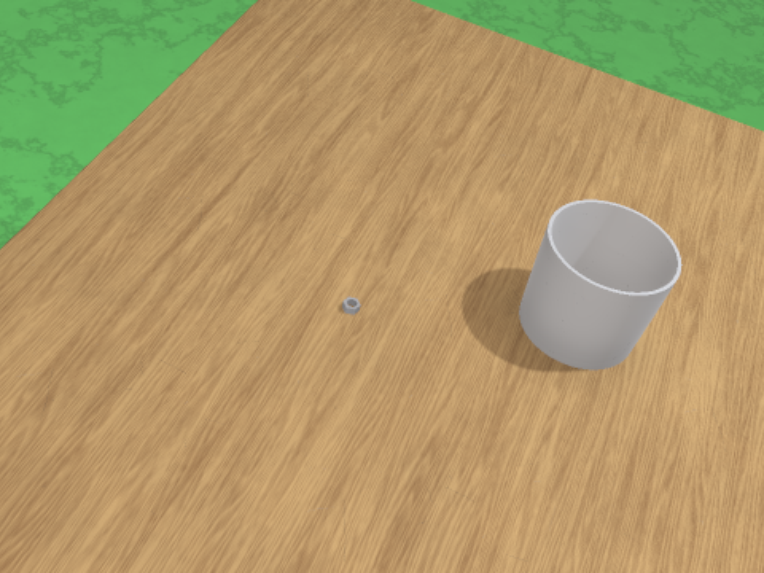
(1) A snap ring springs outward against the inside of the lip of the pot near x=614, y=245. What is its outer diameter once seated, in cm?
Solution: 10.4
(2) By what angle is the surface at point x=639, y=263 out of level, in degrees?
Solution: 87
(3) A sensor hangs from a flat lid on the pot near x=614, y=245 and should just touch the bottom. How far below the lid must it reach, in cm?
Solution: 9.2
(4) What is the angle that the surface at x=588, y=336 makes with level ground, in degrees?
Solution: 87
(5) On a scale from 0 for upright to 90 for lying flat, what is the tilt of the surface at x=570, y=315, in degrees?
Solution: 3
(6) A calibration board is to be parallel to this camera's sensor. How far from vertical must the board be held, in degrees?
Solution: 44
